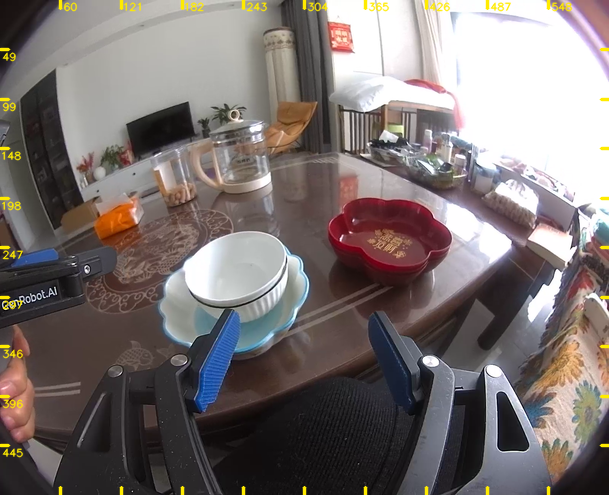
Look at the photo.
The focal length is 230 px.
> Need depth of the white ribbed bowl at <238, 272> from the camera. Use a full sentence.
From the viewpoint of this photo, the white ribbed bowl at <238, 272> is 27.2 cm away.
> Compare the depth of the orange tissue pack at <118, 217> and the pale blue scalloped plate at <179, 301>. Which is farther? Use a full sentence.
Of the pair the orange tissue pack at <118, 217> and the pale blue scalloped plate at <179, 301>, the one farther out is the orange tissue pack.
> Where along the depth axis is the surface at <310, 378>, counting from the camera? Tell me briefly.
The surface at <310, 378> is at a depth of 21.3 cm.
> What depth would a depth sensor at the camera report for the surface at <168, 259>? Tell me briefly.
The depth at the surface at <168, 259> is 39.7 cm.
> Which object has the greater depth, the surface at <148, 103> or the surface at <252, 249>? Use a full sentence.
Between the surface at <148, 103> and the surface at <252, 249>, the one lying at greater depth is the surface at <148, 103>.
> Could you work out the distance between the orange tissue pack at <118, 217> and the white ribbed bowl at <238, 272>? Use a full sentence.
As the crow flies, the orange tissue pack at <118, 217> to the white ribbed bowl at <238, 272> is 50.8 cm.
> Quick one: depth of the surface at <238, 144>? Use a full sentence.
The distance between the lens and the surface at <238, 144> is 53.3 cm.
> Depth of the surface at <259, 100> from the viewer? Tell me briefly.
The depth of the surface at <259, 100> is 260.2 cm.
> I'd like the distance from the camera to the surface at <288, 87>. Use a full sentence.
Relative to the camera, the surface at <288, 87> sits at a depth of 233.3 cm.
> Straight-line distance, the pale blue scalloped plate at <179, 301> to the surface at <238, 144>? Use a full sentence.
In the real scene, the pale blue scalloped plate at <179, 301> and the surface at <238, 144> are separated by 42.8 cm, point to point.
